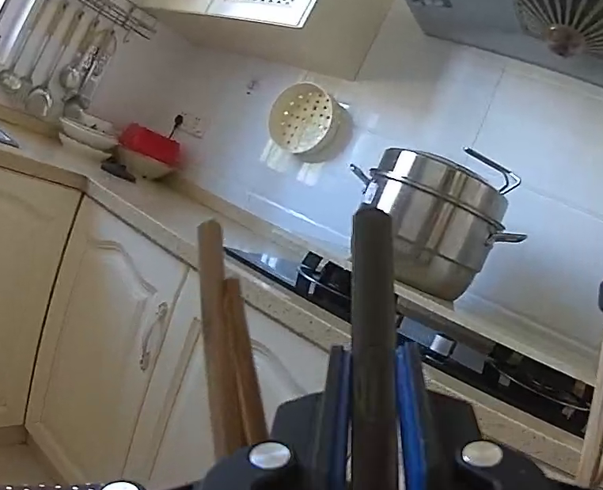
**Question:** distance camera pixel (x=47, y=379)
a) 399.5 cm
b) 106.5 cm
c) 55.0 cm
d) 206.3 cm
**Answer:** b

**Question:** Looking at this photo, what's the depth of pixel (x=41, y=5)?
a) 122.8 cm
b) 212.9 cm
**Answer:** a

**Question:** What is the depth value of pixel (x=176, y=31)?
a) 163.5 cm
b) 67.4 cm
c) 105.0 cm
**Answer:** a

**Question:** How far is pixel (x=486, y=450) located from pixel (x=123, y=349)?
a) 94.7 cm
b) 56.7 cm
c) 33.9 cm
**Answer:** a

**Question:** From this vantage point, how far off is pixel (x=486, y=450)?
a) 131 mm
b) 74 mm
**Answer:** b

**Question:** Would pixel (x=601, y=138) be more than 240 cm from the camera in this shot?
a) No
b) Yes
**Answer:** a

